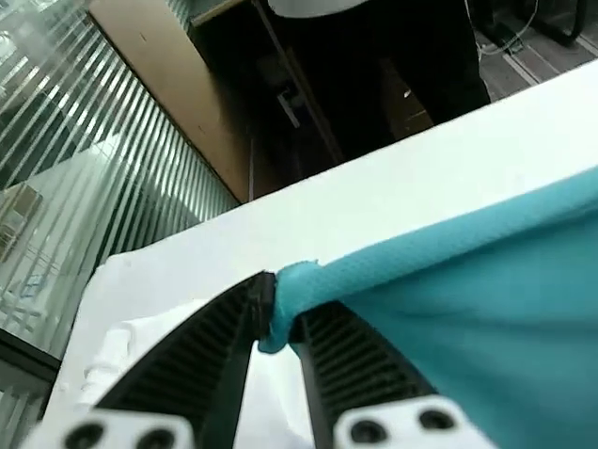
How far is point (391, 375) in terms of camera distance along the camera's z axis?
0.089 meters

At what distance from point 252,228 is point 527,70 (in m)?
1.636

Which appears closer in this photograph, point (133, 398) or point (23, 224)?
point (133, 398)

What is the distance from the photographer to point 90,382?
337 mm

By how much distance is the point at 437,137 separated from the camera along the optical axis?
0.556m

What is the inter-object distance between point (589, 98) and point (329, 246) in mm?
353

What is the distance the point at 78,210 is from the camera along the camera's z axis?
74.3 centimetres

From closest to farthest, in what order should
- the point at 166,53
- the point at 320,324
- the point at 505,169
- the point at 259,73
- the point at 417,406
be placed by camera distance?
1. the point at 417,406
2. the point at 320,324
3. the point at 505,169
4. the point at 166,53
5. the point at 259,73

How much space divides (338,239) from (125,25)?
0.788 metres

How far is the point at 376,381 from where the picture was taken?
8.7 centimetres

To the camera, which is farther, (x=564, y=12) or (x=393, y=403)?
(x=564, y=12)

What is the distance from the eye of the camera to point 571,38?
5.611 ft

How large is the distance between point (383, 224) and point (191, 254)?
26.2 cm

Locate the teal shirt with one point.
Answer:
(467, 281)

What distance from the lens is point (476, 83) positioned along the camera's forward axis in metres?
1.115

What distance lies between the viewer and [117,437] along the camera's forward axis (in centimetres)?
7.0

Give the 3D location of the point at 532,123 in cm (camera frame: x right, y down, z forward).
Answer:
(27.8, -12.0, 51.6)

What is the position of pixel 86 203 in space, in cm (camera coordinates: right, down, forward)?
(-38.3, -3.7, 76.4)
